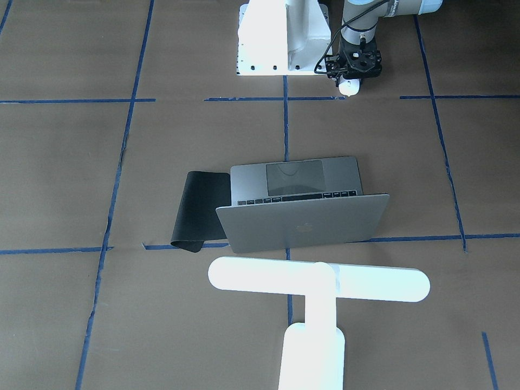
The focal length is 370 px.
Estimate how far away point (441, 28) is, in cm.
113.1
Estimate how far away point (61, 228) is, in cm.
81.9
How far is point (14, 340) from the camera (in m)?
0.731
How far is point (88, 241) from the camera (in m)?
0.819
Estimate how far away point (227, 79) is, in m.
1.016
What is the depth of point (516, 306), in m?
0.800
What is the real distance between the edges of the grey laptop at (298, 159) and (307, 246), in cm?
21.6
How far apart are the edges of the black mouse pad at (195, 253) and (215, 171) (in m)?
0.199
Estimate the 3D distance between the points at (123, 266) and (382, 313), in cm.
55.8
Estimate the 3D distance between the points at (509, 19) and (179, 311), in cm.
124.8
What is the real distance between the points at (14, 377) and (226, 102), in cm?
73.1
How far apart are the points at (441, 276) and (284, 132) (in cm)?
50.9
